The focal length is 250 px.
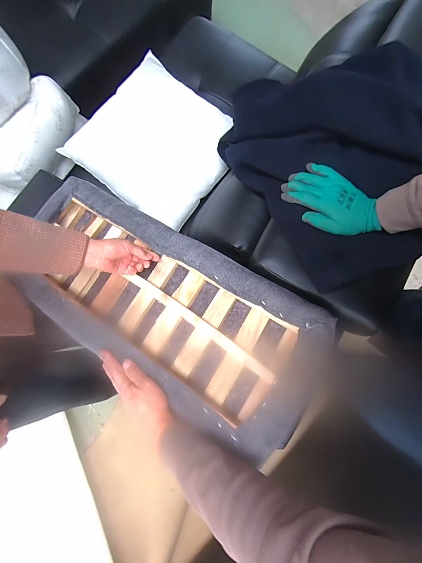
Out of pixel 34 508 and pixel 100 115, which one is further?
pixel 34 508

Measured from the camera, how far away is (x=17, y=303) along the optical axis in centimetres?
53.5

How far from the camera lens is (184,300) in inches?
22.41

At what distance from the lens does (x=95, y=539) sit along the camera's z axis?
1454 mm

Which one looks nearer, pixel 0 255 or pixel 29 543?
pixel 0 255

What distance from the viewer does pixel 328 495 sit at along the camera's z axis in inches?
19.58

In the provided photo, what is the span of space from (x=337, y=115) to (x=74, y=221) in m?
0.685

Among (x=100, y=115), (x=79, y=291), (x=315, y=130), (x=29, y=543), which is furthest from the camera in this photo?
(x=29, y=543)

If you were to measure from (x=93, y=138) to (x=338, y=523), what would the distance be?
106.6cm

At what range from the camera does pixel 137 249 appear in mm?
526

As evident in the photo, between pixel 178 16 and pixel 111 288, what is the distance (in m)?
1.157

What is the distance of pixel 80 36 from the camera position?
109.7 centimetres

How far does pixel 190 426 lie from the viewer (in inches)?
17.24

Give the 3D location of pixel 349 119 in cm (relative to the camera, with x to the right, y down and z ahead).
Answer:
(27.0, -31.5, 49.7)

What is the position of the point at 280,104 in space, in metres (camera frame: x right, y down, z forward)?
(0.155, -0.395, 0.569)

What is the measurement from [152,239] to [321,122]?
428 millimetres

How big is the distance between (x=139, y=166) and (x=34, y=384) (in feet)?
2.450

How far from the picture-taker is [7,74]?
30.70 inches

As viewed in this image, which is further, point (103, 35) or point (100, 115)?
point (103, 35)

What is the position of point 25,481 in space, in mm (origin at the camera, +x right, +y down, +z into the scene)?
(-1055, 1136, 1446)

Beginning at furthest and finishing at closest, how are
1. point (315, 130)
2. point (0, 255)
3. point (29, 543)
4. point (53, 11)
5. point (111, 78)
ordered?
point (29, 543) > point (53, 11) > point (111, 78) > point (315, 130) > point (0, 255)

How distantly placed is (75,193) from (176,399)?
570 millimetres

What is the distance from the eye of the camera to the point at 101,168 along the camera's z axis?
2.836 feet
